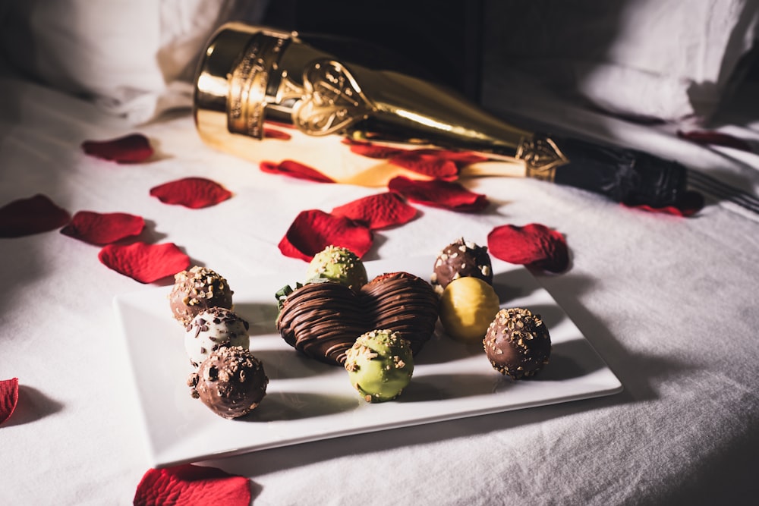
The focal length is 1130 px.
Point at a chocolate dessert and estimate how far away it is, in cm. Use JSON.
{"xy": [357, 315], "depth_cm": 55.0}
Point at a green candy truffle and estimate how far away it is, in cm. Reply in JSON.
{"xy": [379, 365], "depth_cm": 50.7}
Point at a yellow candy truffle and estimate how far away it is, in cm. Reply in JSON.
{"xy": [467, 309], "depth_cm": 55.9}
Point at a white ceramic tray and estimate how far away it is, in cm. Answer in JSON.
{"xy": [330, 386], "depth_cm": 53.1}
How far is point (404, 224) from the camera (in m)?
0.714
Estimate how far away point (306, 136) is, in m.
0.768
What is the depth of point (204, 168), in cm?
79.1
